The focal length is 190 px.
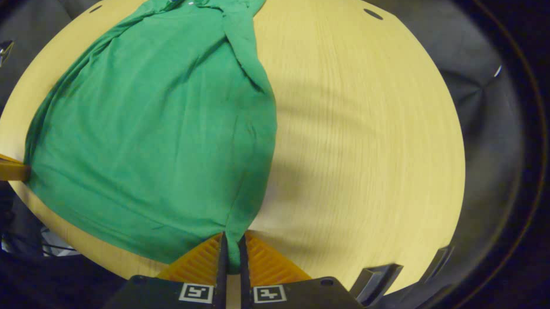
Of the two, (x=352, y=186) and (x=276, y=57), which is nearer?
(x=352, y=186)

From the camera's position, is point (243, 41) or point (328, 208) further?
point (243, 41)

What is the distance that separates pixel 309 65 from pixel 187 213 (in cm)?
20.0

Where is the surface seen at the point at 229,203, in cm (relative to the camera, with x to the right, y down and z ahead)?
(-3.3, 4.1, 13.2)

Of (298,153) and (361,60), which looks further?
(361,60)

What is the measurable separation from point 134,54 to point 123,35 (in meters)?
0.087

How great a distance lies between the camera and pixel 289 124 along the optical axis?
0.160 m

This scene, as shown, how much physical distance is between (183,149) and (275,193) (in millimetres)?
83

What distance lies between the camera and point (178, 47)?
158 mm

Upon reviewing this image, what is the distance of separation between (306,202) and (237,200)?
54 mm

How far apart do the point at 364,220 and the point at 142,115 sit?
22.6cm

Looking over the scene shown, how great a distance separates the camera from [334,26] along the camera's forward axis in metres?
0.223

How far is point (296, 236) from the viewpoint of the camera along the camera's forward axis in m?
0.137

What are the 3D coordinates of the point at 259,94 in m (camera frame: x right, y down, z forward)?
(-0.012, -0.060, 0.160)

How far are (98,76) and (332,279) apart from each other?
0.294 meters

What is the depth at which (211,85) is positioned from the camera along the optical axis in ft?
0.506

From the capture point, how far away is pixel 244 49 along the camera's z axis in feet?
0.554

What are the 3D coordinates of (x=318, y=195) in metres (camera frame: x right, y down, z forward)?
(0.036, 0.037, 0.148)

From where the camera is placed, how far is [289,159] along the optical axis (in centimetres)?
15.2

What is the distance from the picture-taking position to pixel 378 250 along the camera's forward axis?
0.145 meters

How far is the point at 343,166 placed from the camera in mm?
158
